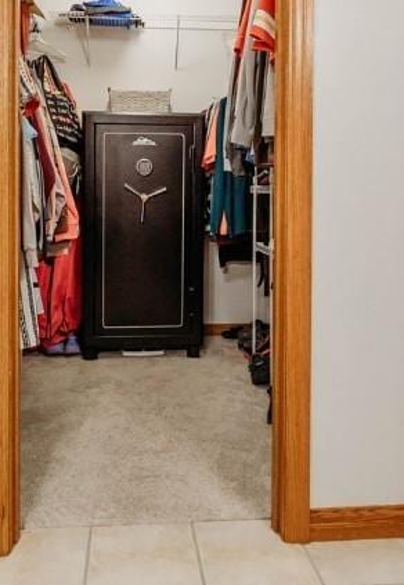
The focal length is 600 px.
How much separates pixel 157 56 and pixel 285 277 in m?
2.91

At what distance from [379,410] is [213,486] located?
64 cm

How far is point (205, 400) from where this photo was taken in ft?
9.73

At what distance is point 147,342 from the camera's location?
3.67 m

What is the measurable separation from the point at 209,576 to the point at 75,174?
2.50m

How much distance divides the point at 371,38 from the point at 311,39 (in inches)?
6.9

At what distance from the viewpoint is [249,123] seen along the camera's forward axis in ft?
7.68

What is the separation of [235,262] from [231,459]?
1.99m

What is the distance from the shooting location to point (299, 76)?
1601mm

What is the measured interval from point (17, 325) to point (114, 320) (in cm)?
197

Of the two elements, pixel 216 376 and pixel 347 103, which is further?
pixel 216 376

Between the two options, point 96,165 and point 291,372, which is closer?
point 291,372

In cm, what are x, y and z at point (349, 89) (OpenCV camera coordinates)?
(41, -57, 164)

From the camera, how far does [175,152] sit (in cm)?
353

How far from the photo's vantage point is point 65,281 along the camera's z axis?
3701 mm

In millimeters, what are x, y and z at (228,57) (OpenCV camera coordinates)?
(195, -1688, 4153)

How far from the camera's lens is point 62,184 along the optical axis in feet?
8.21

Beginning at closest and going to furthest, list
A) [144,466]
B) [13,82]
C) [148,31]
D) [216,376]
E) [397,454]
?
[13,82]
[397,454]
[144,466]
[216,376]
[148,31]

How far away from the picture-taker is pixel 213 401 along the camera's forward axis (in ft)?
9.68

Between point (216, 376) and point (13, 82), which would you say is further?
point (216, 376)

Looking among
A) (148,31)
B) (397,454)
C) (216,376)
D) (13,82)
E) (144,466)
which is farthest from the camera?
(148,31)

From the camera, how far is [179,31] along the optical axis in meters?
4.02

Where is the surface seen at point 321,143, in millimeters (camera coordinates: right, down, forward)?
(331, -417, 1649)
